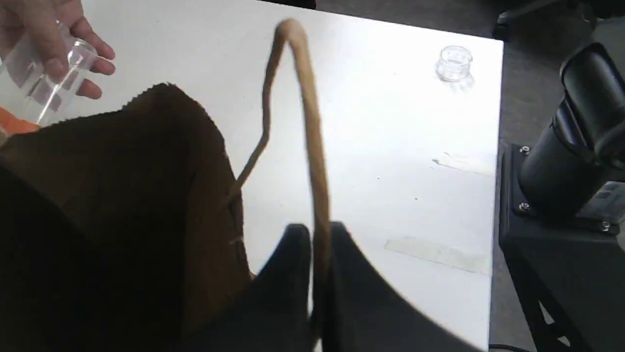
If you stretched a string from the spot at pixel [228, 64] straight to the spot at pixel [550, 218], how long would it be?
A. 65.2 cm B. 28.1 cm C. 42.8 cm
C
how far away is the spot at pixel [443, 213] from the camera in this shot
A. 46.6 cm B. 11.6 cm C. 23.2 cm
A
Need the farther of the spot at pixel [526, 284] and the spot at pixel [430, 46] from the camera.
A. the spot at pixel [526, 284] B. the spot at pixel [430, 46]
B
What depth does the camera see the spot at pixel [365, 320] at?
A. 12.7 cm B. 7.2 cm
B
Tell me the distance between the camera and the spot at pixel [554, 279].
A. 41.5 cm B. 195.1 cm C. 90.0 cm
A
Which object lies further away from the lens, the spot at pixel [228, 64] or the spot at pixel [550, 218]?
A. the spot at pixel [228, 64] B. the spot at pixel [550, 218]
A
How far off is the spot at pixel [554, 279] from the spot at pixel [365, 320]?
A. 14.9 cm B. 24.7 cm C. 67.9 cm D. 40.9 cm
D
